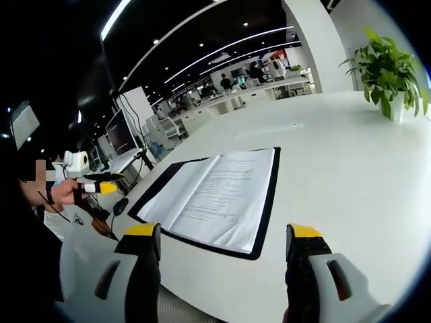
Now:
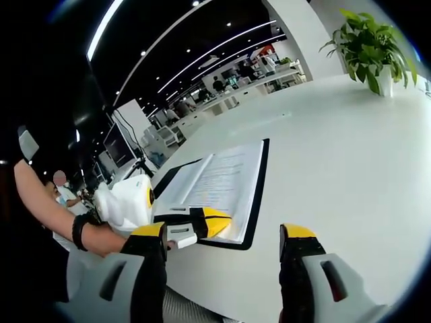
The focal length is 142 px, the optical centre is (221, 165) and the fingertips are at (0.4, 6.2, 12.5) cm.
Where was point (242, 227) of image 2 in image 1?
[250, 236]
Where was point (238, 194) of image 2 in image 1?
[248, 201]
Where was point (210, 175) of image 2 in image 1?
[217, 177]
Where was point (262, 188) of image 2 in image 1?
[273, 197]
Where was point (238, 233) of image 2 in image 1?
[247, 241]
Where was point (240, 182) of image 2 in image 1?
[250, 189]
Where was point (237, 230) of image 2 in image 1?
[245, 238]
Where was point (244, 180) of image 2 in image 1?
[254, 187]
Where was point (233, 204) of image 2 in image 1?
[242, 211]
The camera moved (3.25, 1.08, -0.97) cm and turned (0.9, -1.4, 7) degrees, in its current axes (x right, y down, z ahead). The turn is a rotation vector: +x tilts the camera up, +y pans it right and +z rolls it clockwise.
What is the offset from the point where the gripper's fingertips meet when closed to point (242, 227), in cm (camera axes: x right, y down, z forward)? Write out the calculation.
In image 1: (250, 236)
Lens distortion: too large to triangulate
Estimated depth ≈ 20.3 cm
Right of the camera ≈ 3.2 cm
Down from the camera ≈ 9.7 cm
From the fingertips = (right, down, depth) - fingertips = (3.2, 9.7, 20.3) - (0.4, 6.2, 12.5) = (2.8, 3.5, 7.8) cm
Between the fingers? no
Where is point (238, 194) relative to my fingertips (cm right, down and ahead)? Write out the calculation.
In image 1: (248, 201)
Lens distortion: small
With the camera's turn undone = (248, 201) rotated by (-0.9, 1.4, -7) degrees = (256, 200)
Parallax in x = 256 - 238 = 18 px
Pixels from centre = 256 - 221 = 35 px
Depth = (focal length · move right - pixels from centre · move ahead) / parallax = (142 · 3.25 - 35 · (-0.97)) / 18 = (461.5 - (-33.95)) / 18 = 495.45 / 18 = 27.5 cm
Right of the camera ≈ 3.5 cm
Down from the camera ≈ 5.8 cm
From the fingertips = (right, down, depth) - fingertips = (3.5, 5.8, 27.5) - (0.4, 6.2, 12.5) = (3.1, -0.4, 15.0) cm
Between the fingers? no
